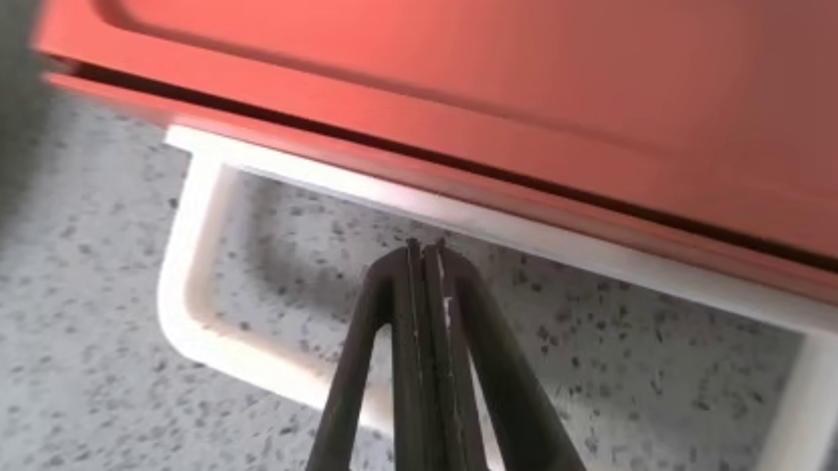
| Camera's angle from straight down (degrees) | 14° |
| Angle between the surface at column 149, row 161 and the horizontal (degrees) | 0° |
